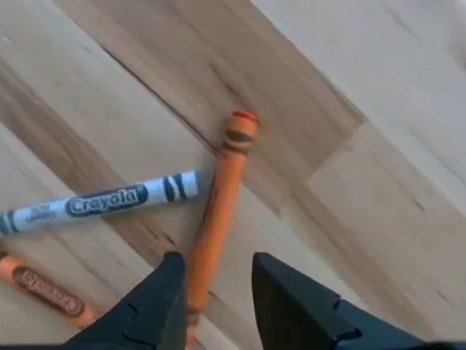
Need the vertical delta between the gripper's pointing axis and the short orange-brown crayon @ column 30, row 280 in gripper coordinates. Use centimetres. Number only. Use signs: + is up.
-1.6

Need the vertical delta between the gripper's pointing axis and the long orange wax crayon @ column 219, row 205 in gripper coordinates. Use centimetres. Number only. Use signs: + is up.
+1.2

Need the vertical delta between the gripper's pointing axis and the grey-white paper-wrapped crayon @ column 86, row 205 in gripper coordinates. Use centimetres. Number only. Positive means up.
+1.2

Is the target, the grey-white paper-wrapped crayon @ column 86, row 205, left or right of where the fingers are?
left

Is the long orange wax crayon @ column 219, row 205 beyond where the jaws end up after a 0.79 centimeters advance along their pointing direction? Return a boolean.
true

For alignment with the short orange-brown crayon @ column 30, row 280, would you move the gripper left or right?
left

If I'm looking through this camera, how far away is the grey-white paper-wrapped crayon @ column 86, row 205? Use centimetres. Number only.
12.5

